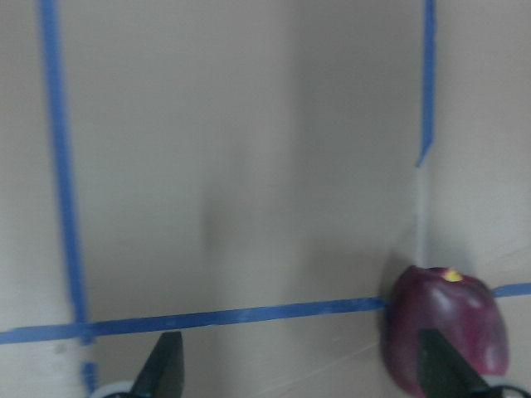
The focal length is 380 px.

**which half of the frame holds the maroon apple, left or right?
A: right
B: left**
A

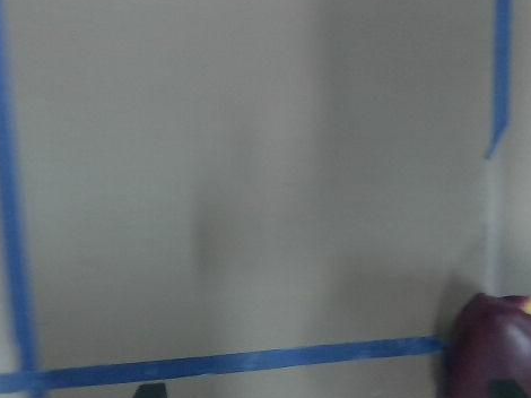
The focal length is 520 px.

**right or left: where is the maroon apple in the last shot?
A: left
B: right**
B

